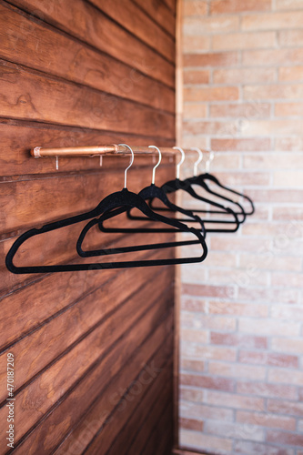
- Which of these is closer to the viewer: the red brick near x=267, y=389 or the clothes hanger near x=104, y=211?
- the clothes hanger
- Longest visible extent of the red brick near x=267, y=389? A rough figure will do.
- 0.2 meters
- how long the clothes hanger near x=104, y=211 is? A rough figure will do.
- 0.4 meters
